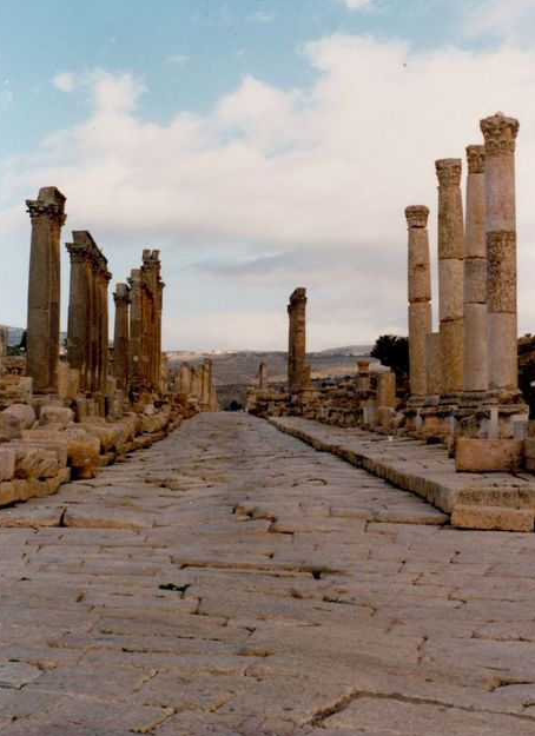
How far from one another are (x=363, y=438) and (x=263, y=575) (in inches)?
499

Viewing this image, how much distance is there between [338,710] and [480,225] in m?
14.1

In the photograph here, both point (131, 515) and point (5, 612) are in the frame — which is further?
point (131, 515)

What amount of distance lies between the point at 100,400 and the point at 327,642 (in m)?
18.4

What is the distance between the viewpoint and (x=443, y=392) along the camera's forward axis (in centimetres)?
1757

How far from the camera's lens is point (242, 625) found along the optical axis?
4.37 meters

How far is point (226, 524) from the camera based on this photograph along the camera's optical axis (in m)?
7.56

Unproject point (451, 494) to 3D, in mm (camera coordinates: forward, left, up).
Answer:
(7649, -1550, -1060)

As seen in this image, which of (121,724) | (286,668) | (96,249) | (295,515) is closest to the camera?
(121,724)

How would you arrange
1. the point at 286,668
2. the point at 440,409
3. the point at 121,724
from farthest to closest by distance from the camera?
the point at 440,409 → the point at 286,668 → the point at 121,724

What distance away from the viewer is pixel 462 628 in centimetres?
441

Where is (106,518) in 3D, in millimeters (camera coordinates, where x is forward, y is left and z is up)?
(7767, 1370, -1285)

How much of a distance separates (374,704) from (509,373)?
441 inches

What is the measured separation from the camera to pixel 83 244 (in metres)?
24.0

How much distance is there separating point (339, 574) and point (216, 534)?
171 cm

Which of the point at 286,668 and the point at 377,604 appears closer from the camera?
the point at 286,668

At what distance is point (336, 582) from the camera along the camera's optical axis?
546 centimetres

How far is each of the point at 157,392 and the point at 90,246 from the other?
1557cm

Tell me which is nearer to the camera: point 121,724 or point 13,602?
point 121,724

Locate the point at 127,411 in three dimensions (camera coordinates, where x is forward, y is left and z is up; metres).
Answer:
(23.97, 3.68, -1.15)

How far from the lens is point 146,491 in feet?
33.5

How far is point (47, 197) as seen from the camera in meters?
19.8

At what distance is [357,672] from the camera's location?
3.56 m
